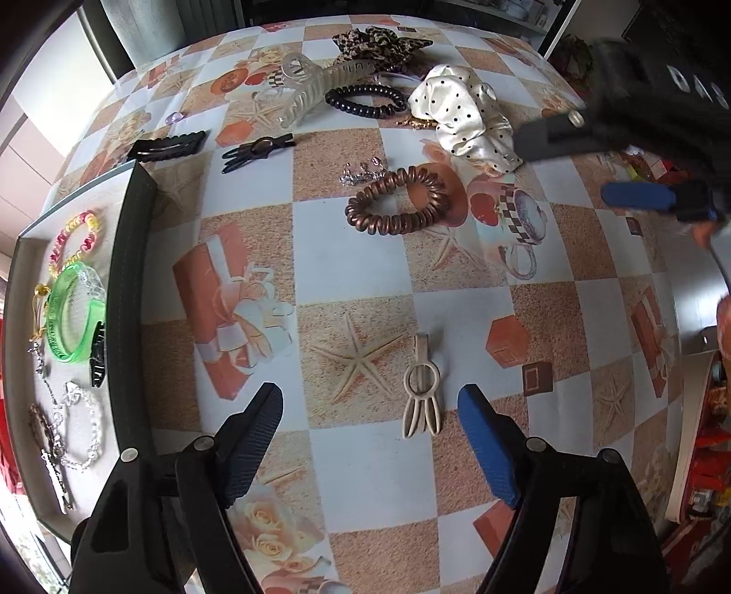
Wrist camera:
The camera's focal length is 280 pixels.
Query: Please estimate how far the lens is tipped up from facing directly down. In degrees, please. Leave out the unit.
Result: 15
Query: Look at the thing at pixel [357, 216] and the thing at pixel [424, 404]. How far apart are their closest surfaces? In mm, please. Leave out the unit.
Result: 54
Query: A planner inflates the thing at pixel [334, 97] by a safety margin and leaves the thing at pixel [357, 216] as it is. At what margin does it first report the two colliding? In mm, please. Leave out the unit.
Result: 70
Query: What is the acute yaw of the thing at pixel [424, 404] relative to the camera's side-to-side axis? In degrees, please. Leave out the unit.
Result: 88
